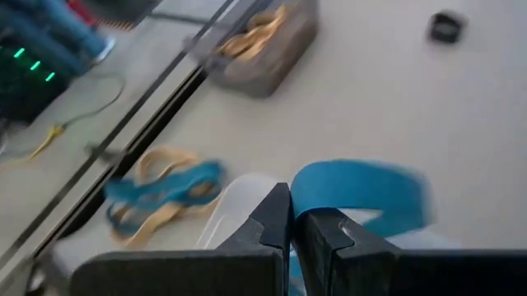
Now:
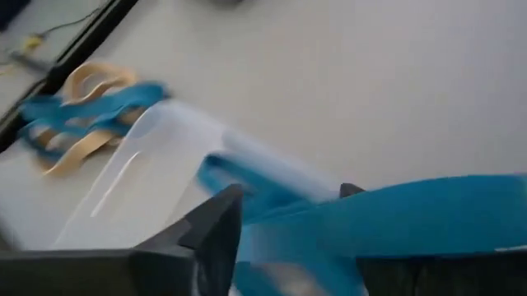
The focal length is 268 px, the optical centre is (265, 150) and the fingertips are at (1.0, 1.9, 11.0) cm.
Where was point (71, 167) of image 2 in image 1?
[143, 238]
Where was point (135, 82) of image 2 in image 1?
[201, 161]
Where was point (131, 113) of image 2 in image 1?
[198, 186]
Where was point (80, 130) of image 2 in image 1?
[151, 205]
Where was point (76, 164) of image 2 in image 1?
[148, 234]
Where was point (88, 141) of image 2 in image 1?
[161, 213]
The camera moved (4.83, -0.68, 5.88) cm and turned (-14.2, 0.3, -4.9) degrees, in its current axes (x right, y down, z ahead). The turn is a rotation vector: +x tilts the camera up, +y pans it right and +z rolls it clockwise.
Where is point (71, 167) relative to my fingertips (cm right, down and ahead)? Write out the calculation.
Same point in image 1: (143, 238)
Lens distortion: small
With the camera's turn undone = (143, 238) rotated by (14.2, -0.3, 4.9) degrees = (143, 159)
Shift in x = 143 - 71 = 72 px
Pixels from centre = 143 - 265 = -122 px
Depth = (focal length · move right - pixels from centre · move ahead) / shift = (268 · 4.83 - (-122) · 5.88) / 72 = (1294.44 - (-717.36)) / 72 = 2011.8 / 72 = 27.9 cm
Right of the camera ≈ -20.6 cm
Down from the camera ≈ 1.8 cm
Offset = (right, down, depth) - fingertips = (-20.6, 1.8, 27.9) - (1.0, 1.9, 11.0) = (-21.6, -0.1, 16.9) cm
Would closing now pinch that exact spot? no
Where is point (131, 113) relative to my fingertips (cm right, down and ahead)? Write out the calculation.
Same point in image 1: (198, 186)
Lens distortion: small
With the camera's turn undone = (198, 186) rotated by (14.2, -0.3, 4.9) degrees = (197, 113)
Shift in x = 197 - 131 = 66 px
Pixels from centre = 197 - 265 = -68 px
Depth = (focal length · move right - pixels from centre · move ahead) / shift = (268 · 4.83 - (-68) · 5.88) / 66 = (1294.44 - (-399.84)) / 66 = 1694.28 / 66 = 25.7 cm
Right of the camera ≈ -13.1 cm
Down from the camera ≈ -3.6 cm
Offset = (right, down, depth) - fingertips = (-13.1, -3.6, 25.7) - (1.0, 1.9, 11.0) = (-14.1, -5.5, 14.7) cm
Would closing now pinch that exact spot? no
